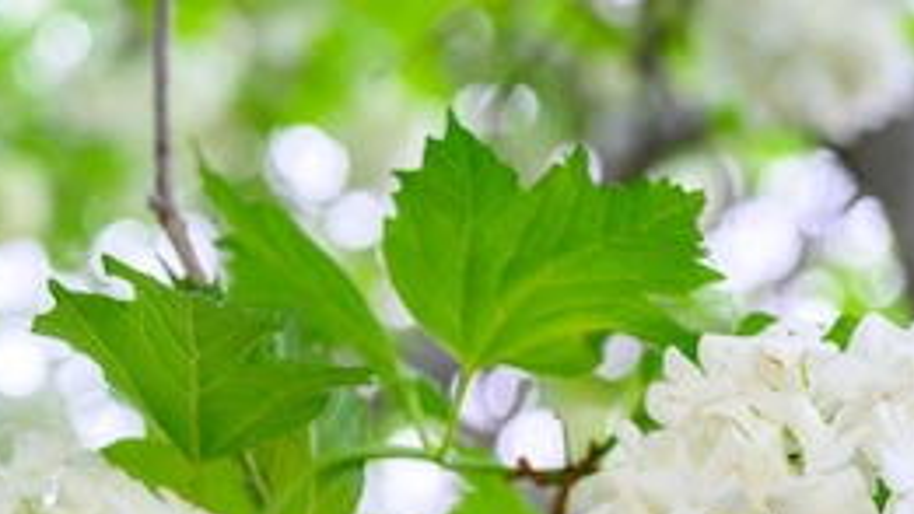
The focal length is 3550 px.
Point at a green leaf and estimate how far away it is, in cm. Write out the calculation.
Position in the image: (194, 365)
Endpoints: (54, 305), (316, 414)
Size in the image = √((316 − 54)² + (414 − 305)²) = 284 px
Actual size ≈ 3.7 cm
Depth = focal length × actual size ÷ size in the image = 3550 × 3.7 ÷ 284 = 46.2 cm
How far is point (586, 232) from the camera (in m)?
0.473
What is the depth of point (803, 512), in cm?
43.2
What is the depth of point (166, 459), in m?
0.480
